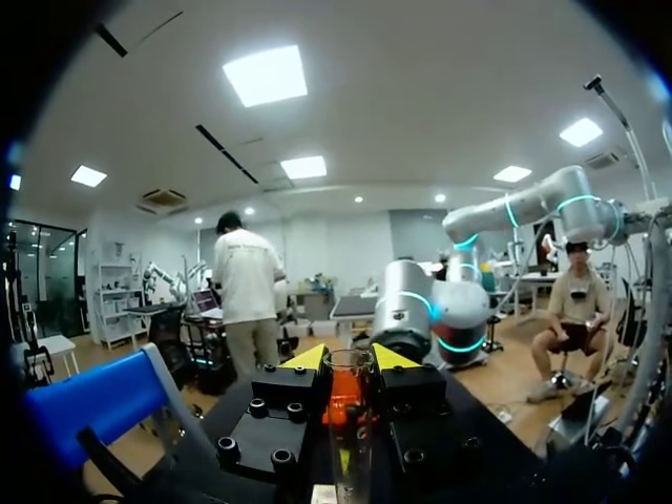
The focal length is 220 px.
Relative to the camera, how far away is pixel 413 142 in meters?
2.49

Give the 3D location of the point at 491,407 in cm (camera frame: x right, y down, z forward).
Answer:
(107.4, 107.9, 113.5)

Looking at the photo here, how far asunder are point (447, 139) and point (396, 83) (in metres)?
1.26

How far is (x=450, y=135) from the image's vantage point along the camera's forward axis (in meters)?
2.26

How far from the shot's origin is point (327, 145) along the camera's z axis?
2.50 metres

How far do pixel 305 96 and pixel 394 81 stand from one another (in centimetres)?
79.5

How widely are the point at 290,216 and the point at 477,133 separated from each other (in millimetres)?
4361

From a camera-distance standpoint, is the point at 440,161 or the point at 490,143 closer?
the point at 490,143

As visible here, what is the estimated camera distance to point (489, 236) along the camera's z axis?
4.93 meters

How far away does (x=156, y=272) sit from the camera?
187.1cm

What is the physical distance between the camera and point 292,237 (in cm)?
519.3

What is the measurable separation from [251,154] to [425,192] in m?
3.33

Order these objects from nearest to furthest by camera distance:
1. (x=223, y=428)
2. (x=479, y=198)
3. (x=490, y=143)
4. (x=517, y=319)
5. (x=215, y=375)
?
(x=223, y=428) < (x=215, y=375) < (x=490, y=143) < (x=517, y=319) < (x=479, y=198)

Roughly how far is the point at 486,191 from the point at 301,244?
4.41 meters

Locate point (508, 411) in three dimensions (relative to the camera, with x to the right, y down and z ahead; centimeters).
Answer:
(116.7, 107.2, 102.0)

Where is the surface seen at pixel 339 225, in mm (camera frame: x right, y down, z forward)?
(-182, -896, 5262)

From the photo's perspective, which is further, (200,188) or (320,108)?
(200,188)

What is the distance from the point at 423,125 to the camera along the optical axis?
209.4cm

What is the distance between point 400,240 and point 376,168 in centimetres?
248.0

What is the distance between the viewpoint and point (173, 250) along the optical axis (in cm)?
428.7

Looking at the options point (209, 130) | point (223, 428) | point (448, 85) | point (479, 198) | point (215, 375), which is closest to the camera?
point (223, 428)

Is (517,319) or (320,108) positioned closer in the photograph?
(320,108)

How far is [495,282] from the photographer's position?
2189 mm
